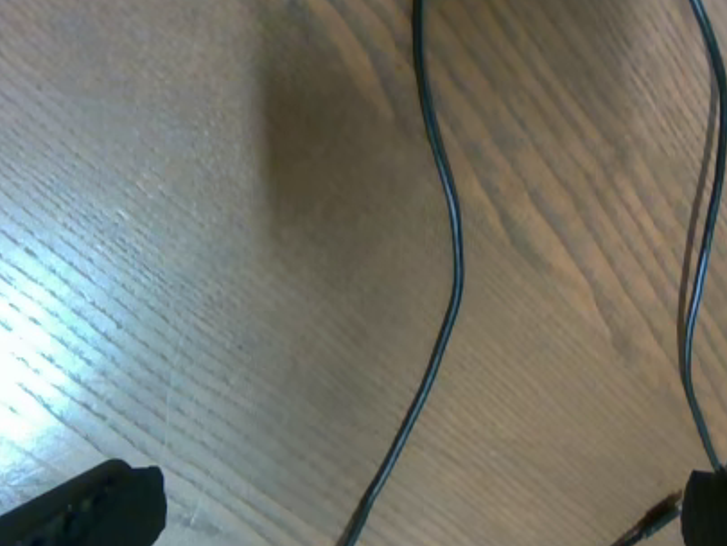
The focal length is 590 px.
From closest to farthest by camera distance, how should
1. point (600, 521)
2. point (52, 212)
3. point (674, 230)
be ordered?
point (52, 212), point (674, 230), point (600, 521)

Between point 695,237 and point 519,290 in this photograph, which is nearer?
point 519,290

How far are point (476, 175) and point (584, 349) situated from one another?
4.31 inches

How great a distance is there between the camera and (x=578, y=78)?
26.3 centimetres

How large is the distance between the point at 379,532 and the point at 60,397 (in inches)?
6.01

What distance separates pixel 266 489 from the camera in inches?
10.28

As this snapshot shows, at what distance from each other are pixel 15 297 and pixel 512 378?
0.212m

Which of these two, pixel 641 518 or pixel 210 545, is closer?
pixel 210 545

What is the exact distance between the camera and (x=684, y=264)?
0.297 metres

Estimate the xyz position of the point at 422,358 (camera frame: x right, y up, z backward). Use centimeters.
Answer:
(2.8, -4.0, -26.8)

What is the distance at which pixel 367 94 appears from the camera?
24.1 cm

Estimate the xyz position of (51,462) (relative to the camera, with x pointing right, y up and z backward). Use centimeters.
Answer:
(-12.0, -7.4, -23.7)

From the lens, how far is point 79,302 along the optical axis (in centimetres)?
22.9

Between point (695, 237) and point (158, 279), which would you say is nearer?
point (158, 279)

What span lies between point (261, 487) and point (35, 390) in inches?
3.83

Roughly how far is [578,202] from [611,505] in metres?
0.176

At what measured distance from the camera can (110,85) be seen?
0.219 metres

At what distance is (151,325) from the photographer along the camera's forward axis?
9.33 inches

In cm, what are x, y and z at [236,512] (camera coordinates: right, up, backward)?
(-5.5, -10.5, -26.0)

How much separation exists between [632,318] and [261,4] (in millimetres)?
230

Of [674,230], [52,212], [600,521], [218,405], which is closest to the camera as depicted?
[52,212]

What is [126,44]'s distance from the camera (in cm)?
21.8

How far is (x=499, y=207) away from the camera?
265 millimetres
